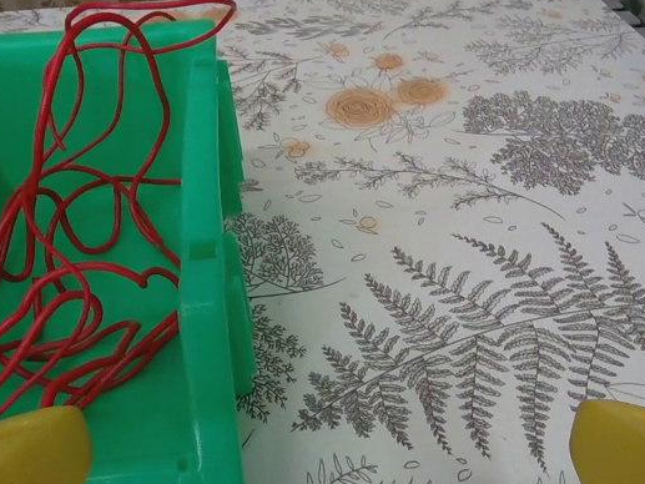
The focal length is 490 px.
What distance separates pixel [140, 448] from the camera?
16.1 cm.

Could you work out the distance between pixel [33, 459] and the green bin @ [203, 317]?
4.1 cm.

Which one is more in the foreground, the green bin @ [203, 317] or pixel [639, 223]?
The green bin @ [203, 317].

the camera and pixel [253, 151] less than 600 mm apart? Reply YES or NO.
YES.

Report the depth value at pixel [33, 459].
7.8 cm.

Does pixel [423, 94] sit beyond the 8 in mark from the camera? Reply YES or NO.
YES.

